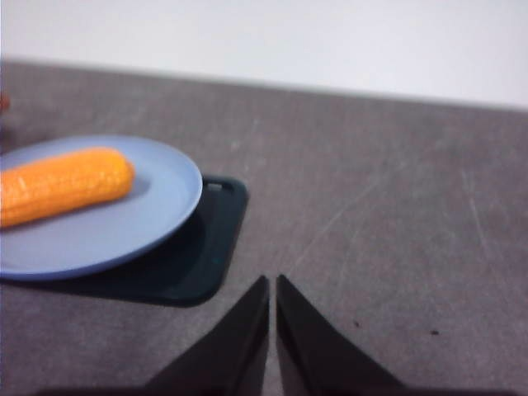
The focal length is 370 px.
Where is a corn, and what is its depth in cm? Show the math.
Position in the image: (62, 186)
Edges: (56, 156), (70, 212)
Size in the image = sqrt((70 - 56)**2 + (212 - 156)**2) = 58 px
Real size ~ 5.0 cm
Distance from the camera = focal length * real size / size in the image = 370 * 5.0 / 58 = 31.9 cm
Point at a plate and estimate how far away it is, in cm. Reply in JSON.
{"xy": [157, 206], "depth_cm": 33.3}
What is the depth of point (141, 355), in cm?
22.6
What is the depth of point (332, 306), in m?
0.268
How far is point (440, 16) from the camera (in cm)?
61.9
